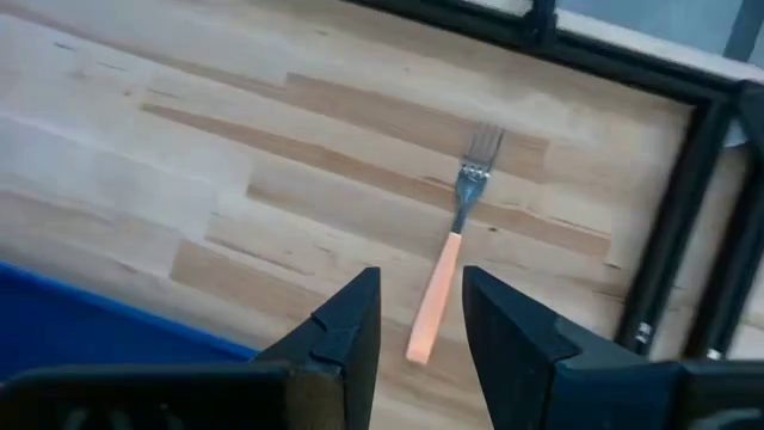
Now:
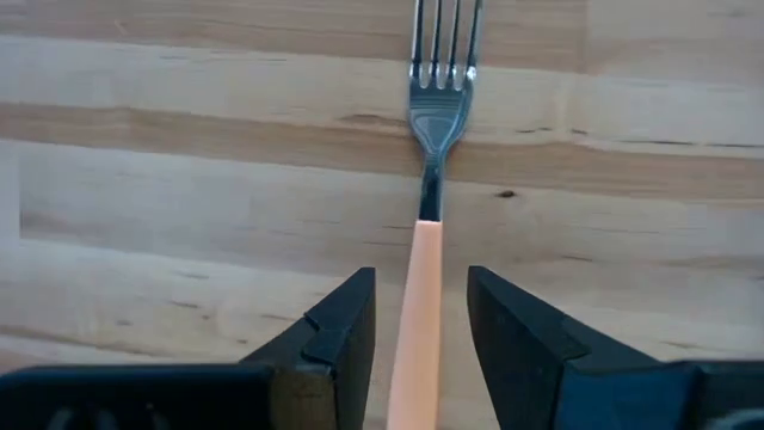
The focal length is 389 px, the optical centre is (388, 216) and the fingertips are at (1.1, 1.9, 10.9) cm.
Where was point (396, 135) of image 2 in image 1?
[448, 190]
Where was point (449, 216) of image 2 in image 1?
[465, 233]
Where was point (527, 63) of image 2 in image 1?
[515, 173]
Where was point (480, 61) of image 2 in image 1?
[494, 167]
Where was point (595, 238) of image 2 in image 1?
[528, 258]
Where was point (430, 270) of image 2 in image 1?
[451, 257]
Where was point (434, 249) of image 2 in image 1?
[455, 247]
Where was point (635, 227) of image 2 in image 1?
[546, 256]
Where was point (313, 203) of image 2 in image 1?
[400, 213]
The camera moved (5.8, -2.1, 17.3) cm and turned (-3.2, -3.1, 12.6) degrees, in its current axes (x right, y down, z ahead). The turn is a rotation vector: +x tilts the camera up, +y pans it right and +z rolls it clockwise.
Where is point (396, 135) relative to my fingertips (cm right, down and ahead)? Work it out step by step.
Same point in image 1: (448, 190)
Lens distortion: small
With the camera's turn undone = (448, 190) rotated by (3.2, 3.1, -12.6) degrees = (460, 153)
Disparity in x = 460 - 396 = 64 px
Pixels from centre = 460 - 388 = 72 px
Depth = (focal length × move right - pixels from centre × move ahead) / disparity = (389 × 5.8 - 72 × 17.3) / 64 = (2256.2 - 1245.6) / 64 = 1010.6 / 64 = 15.8 cm
Right of the camera = (x - centre x) × depth / focal length = (396 - 388) × 15.8 / 389 = 0.3 cm
Down from the camera = (y - centre y) × depth / focal length = (135 - 216) × 15.8 / 389 = -3.3 cm
From the fingertips = (right, down, depth) - fingertips = (0.3, -3.3, 15.8) - (1.1, 1.9, 10.9) = (-0.8, -5.2, 4.9) cm
Between the fingers? no
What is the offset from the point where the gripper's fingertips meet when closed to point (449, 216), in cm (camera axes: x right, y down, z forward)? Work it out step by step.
Same point in image 1: (465, 233)
Lens distortion: small
With the camera's turn undone = (465, 233) rotated by (3.2, 3.1, -12.6) degrees = (486, 192)
Disparity in x = 486 - 449 = 37 px
Pixels from centre = 486 - 388 = 98 px
Depth = (focal length × move right - pixels from centre × move ahead) / disparity = (389 × 5.8 - 98 × 17.3) / 37 = (2256.2 - 1695.4) / 37 = 560.8 / 37 = 15.2 cm
Right of the camera = (x - centre x) × depth / focal length = (449 - 388) × 15.2 / 389 = 2.4 cm
Down from the camera = (y - centre y) × depth / focal length = (216 - 216) × 15.2 / 389 = 0.0 cm
From the fingertips = (right, down, depth) - fingertips = (2.4, 0.0, 15.2) - (1.1, 1.9, 10.9) = (1.3, -1.9, 4.3) cm
Between the fingers? no
